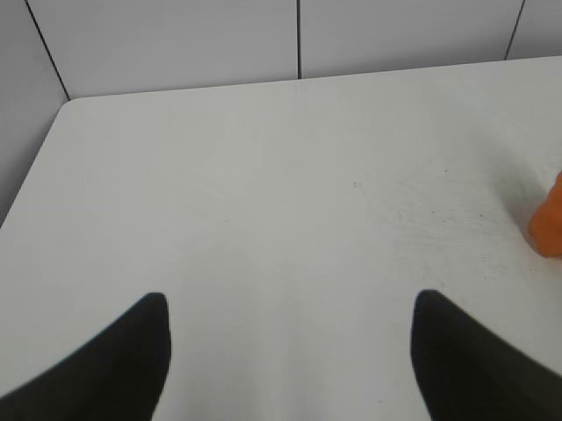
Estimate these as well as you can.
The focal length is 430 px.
closest between the surface at (500, 164) and the surface at (381, 374): surface at (381, 374)
the bottle at (549, 226) distance from viewpoint (inches): 15.9
camera depth of the surface at (356, 259) (inches): 17.3
distance camera to the surface at (353, 52) (inches): 26.6
closer: the surface at (54, 229) or the surface at (193, 385): surface at (193, 385)
3D dist the surface at (356, 259) to the bottle at (549, 226) (inches): 7.0
the surface at (296, 277) z distance from camera (inches): 16.7
